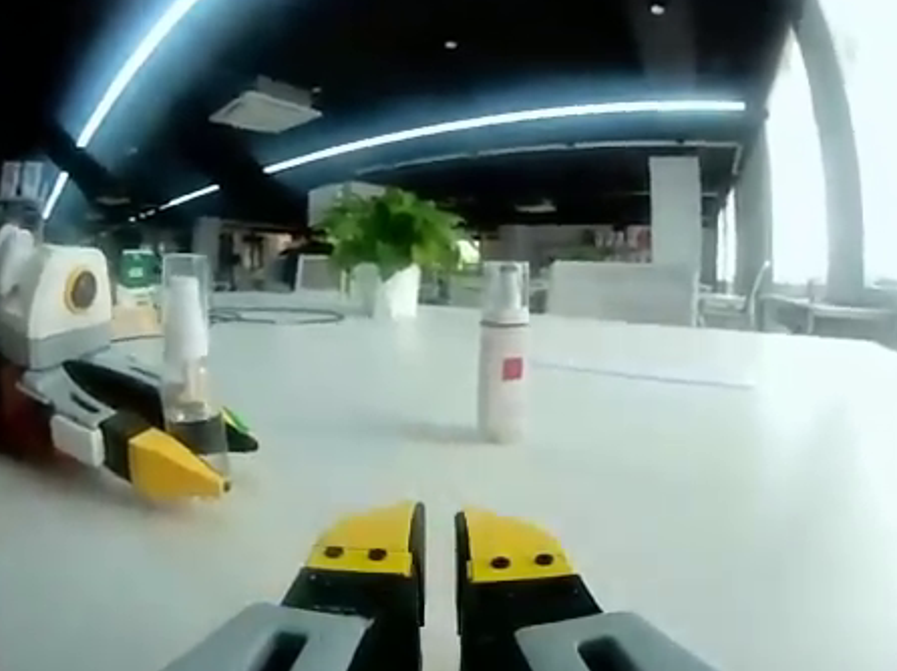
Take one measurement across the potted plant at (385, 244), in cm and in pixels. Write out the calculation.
Real size ≈ 25.5 cm
Edge pixels: (353, 282), (423, 202)
Apparent size = √((423 − 353)² + (282 − 202)²) = 106 px
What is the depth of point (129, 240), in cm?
430.0
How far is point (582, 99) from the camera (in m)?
3.443
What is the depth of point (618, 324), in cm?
97.2
